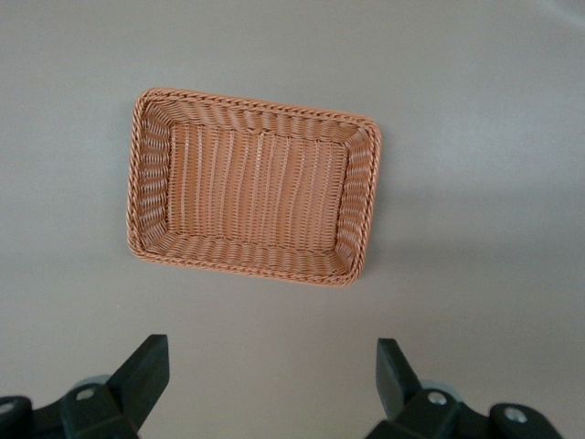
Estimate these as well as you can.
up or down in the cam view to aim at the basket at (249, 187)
up
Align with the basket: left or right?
left
